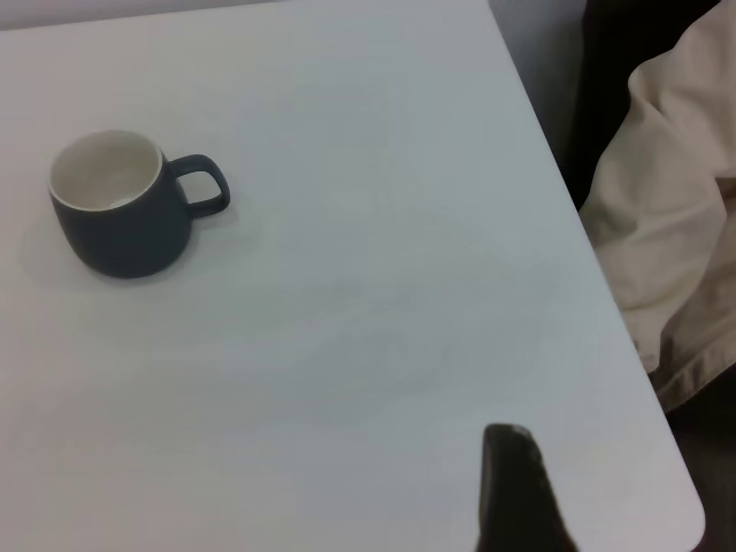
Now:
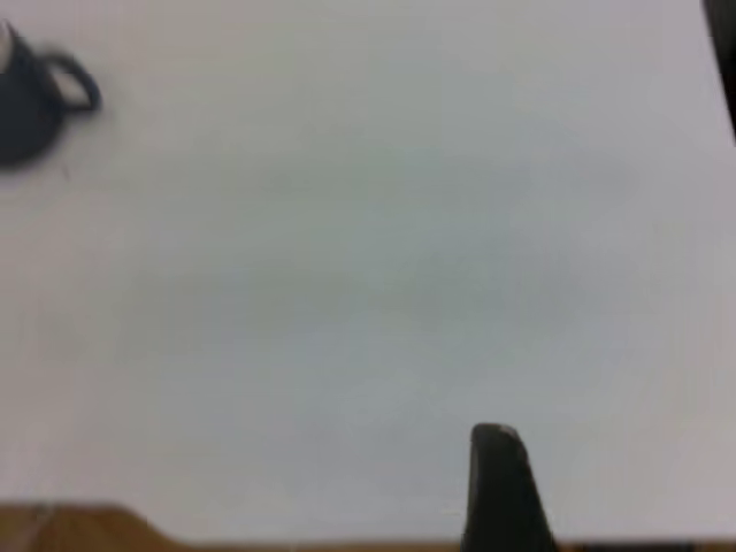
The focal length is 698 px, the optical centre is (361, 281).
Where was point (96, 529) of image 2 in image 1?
out of view
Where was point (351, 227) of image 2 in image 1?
[238, 335]
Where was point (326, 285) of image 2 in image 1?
[218, 396]
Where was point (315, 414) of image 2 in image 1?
[218, 529]
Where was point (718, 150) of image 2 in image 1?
[562, 226]
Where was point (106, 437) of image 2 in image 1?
out of view
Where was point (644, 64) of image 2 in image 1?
[488, 161]
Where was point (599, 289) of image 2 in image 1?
[478, 363]
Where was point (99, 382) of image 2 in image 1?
out of view
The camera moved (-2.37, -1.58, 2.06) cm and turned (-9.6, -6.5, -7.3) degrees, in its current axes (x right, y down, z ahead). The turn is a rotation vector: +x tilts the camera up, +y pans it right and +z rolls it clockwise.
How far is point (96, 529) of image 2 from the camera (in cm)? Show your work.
In image 1: out of view, so can't triangulate
Depth by eye ~ 43.6 cm
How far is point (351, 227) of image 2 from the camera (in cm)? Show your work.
In image 1: (238, 335)
Lens distortion: small
Without the rotation = (238, 335) rotated by (9.6, 6.5, 7.3) degrees = (320, 207)
Disparity in x = 320 - 351 = -31 px
Pixels from centre = 320 - 361 = -41 px
Depth = (focal length * move right - pixels from centre * move ahead) / disparity = (698 * (-2.37) - (-41) * 2.06) / (-31) = (-1654.26 - (-84.46)) / (-31) = -1569.8 / (-31) = 50.6 cm
